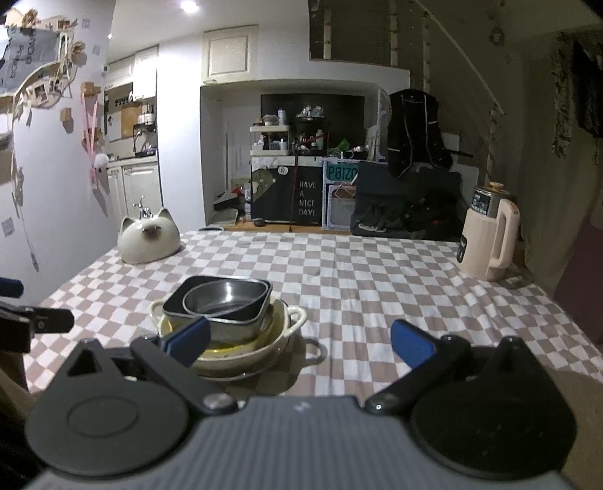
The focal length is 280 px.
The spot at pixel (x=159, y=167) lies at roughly 2.21 meters from the camera.
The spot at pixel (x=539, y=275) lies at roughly 2.00 meters from the camera.
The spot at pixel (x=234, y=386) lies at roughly 0.33 meters from the camera.
